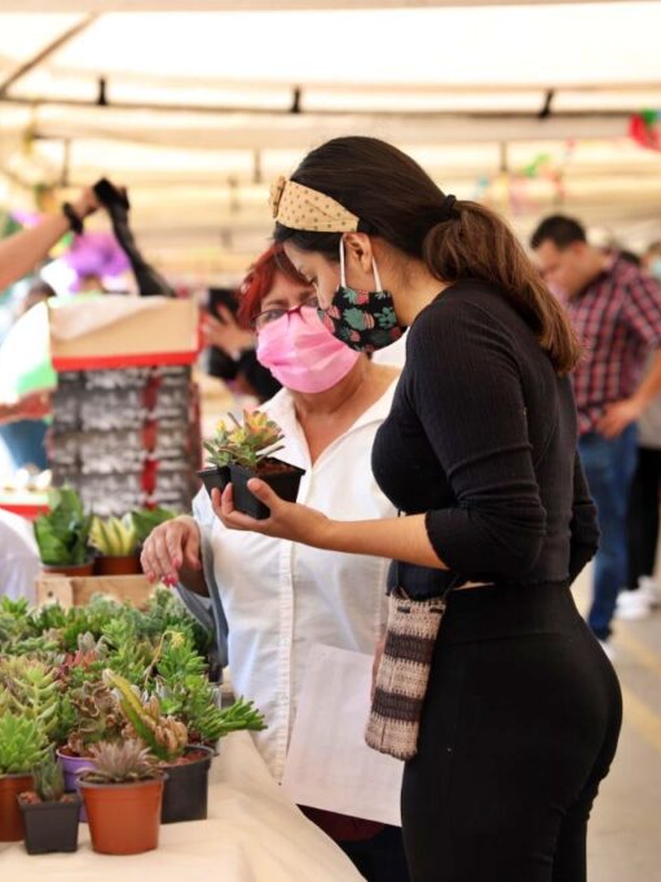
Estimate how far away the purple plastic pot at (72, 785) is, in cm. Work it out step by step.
Edge pixels: (84, 756), (79, 821)
Real span ≈ 9.8 cm
Apparent span = √((84 − 79)² + (821 − 756)²) = 65 px
Focal length ≈ 1650 px
Distance from the camera = focal length × real span / apparent span = 1650 × 9.8 / 65 = 248.8 cm
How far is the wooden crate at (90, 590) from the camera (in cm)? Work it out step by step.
Edge pixels: (38, 587), (155, 589)
Real span ≈ 31.6 cm
Apparent span = √((155 − 38)² + (589 − 587)²) = 117 px
Distance from the camera = focal length × real span / apparent span = 1650 × 31.6 / 117 = 445.6 cm
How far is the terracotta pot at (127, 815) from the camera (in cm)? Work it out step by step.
Edge pixels: (80, 792), (163, 792)
Real span ≈ 11.9 cm
Apparent span = 163 − 80 = 83 px
Distance from the camera = focal length × real span / apparent span = 1650 × 11.9 / 83 = 236.6 cm
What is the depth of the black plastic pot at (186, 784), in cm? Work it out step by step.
Edge pixels: (190, 745), (183, 822)
Real span ≈ 11.8 cm
Apparent span = √((190 − 183)² + (822 − 745)²) = 77 px
Distance from the camera = focal length × real span / apparent span = 1650 × 11.8 / 77 = 252.9 cm
